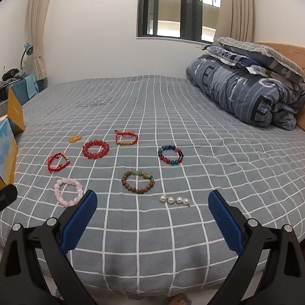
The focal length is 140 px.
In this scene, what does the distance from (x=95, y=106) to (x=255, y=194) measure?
2.447 ft

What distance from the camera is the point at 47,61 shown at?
0.957 m

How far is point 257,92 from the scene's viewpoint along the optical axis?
0.435 m

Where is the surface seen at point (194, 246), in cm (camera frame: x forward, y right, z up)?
(16.5, 5.8, -13.1)

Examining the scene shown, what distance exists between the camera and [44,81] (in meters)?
1.073

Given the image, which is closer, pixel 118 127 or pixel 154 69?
pixel 118 127

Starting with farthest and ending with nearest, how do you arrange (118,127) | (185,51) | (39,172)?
1. (185,51)
2. (118,127)
3. (39,172)

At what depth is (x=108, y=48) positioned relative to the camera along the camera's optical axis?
3.263 ft

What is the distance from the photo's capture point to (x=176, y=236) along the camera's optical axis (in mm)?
179

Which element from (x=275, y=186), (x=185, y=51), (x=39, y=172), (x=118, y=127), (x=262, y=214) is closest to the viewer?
(x=262, y=214)

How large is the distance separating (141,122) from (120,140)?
13.9 centimetres

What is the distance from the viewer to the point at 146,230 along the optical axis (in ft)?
0.617

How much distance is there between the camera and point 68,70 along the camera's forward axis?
105.9 centimetres

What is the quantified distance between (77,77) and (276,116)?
5.137ft

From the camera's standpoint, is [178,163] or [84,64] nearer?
[178,163]

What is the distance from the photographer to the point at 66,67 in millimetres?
1041

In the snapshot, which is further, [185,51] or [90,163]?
[185,51]

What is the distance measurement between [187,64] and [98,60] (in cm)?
80.7

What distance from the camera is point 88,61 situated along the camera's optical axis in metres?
1.043

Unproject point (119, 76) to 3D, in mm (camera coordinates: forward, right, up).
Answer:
(1162, -305, 683)

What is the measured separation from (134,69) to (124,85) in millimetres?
268

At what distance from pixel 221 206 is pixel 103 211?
186 mm

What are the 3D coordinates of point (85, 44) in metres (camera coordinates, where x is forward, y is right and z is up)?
(0.936, -0.611, 0.984)
